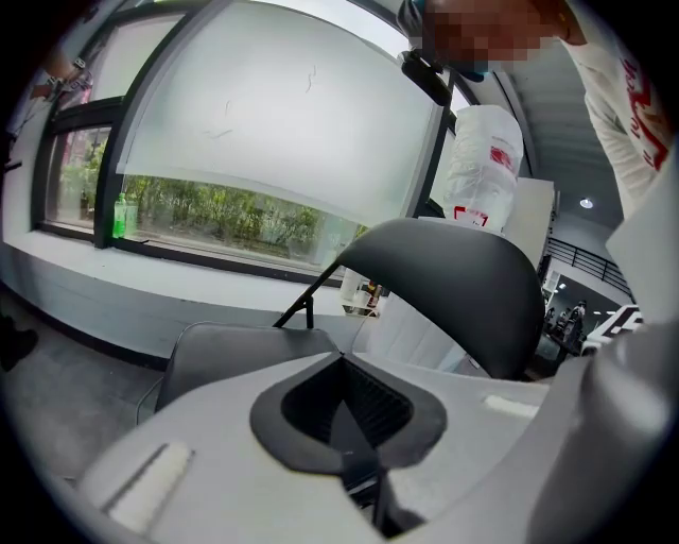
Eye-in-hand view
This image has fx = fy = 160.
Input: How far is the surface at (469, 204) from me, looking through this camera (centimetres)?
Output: about 36.0 cm
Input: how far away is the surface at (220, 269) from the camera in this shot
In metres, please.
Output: about 0.608 m
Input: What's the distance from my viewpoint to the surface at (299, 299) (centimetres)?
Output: about 44.2 cm
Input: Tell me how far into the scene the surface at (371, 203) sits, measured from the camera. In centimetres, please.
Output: about 85.6 cm
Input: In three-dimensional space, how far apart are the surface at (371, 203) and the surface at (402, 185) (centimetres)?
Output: about 25.4 cm
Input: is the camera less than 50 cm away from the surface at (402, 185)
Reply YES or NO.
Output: NO
